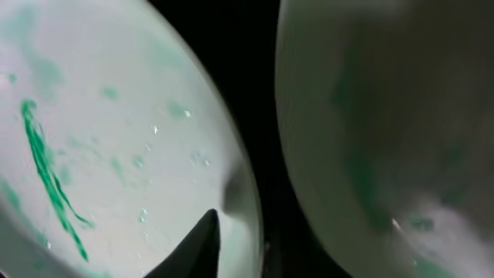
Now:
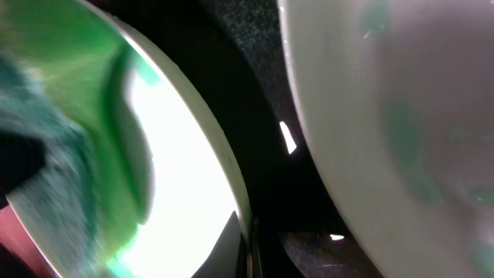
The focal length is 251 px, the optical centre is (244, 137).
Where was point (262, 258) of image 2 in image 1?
on the gripper
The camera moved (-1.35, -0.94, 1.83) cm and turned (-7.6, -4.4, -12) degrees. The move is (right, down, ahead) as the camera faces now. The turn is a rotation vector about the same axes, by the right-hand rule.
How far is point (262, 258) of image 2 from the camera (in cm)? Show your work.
In image 1: it moves with the camera, so can't triangulate
Estimated depth ≈ 6.2 cm
